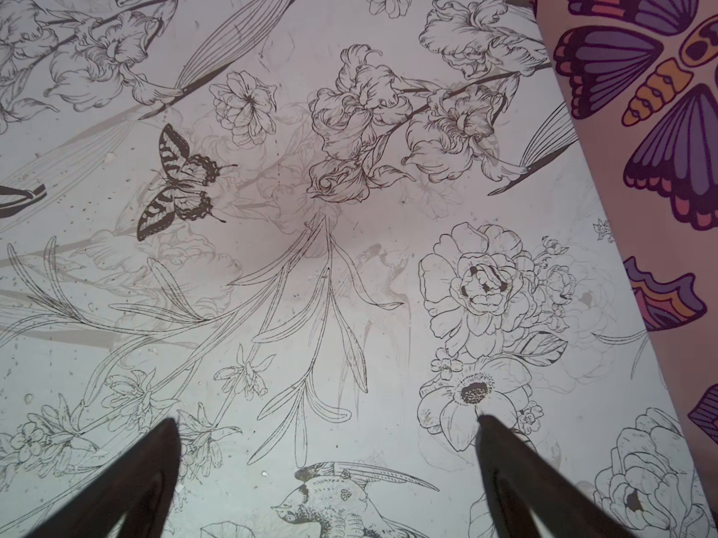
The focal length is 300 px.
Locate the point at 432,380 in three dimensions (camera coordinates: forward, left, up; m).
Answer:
(0.252, -0.057, -0.083)

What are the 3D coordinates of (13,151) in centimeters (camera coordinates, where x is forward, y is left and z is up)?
(20.5, 26.7, 8.5)

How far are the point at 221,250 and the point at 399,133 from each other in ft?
0.585

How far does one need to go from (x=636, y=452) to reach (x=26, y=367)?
479 mm

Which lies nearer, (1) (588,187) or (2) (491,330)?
(2) (491,330)

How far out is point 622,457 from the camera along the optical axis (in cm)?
27.7

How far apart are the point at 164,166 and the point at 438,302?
0.810 ft

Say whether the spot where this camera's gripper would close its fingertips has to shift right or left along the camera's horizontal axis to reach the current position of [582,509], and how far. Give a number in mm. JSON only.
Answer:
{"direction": "right", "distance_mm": 54}

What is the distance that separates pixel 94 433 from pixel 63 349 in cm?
6.1

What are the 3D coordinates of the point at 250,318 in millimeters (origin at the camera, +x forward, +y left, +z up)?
(228, 85, -36)

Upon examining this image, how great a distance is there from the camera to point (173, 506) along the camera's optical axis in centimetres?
20.4

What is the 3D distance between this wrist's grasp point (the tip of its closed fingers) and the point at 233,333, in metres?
0.156

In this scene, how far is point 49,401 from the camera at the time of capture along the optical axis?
19.4 cm

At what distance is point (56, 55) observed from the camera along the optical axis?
219 millimetres

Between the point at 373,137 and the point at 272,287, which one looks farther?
the point at 373,137

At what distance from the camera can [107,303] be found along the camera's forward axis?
0.209m

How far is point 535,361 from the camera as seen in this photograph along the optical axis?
10.70 inches

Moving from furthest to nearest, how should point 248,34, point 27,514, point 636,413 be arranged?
point 636,413
point 248,34
point 27,514

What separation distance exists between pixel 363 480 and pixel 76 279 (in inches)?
10.16

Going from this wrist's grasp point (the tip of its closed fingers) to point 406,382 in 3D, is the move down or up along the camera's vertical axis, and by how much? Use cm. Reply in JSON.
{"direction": "down", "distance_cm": 3.5}

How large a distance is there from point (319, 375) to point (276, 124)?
0.643 ft

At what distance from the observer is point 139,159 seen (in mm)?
224

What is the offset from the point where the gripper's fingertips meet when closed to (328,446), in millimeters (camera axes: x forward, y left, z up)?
(135, 15, -76)

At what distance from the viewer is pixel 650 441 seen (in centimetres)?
28.4

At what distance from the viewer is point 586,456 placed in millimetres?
271

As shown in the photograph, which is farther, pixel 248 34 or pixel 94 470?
pixel 248 34

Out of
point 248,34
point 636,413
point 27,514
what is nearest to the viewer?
point 27,514
